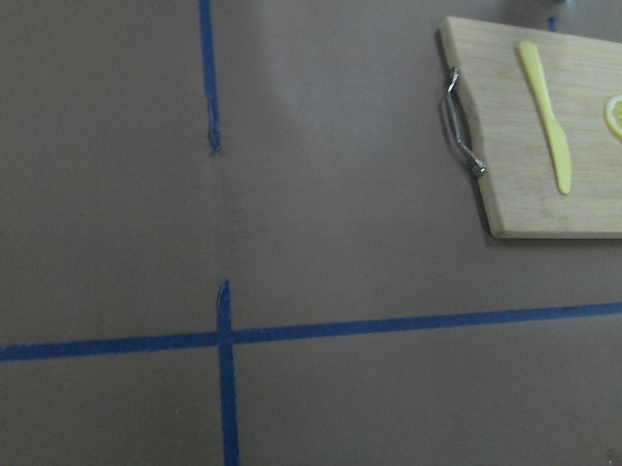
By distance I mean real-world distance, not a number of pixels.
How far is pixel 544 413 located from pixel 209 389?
262 millimetres

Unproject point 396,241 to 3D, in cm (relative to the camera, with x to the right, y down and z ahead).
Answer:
(6.9, 0.5, 37.1)

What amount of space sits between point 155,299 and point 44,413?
9.1cm

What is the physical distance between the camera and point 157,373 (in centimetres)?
29.3

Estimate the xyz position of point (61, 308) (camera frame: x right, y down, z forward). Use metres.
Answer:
(-0.160, 0.047, 0.290)

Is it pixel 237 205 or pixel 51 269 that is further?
pixel 237 205

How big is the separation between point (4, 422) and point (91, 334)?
0.217 ft

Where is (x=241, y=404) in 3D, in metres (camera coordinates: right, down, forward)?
(-0.046, 0.112, 0.300)

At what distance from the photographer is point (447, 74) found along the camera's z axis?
450mm

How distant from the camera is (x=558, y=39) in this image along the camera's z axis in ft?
1.593

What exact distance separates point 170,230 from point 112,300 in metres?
0.061

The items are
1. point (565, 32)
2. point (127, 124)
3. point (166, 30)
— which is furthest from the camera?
point (565, 32)

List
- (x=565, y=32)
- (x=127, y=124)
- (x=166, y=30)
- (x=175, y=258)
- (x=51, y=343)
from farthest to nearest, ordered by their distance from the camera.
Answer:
(x=565, y=32), (x=166, y=30), (x=127, y=124), (x=175, y=258), (x=51, y=343)

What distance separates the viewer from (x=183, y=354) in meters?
0.300

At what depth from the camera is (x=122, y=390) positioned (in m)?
0.284

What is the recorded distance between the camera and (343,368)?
32.6 cm

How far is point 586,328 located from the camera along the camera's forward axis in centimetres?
39.4

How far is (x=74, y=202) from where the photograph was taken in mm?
313

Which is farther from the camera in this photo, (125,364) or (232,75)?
(232,75)

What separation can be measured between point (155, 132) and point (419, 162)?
223 millimetres

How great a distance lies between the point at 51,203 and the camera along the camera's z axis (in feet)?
1.015

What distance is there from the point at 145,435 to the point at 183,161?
19.2 cm

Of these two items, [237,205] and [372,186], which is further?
[372,186]
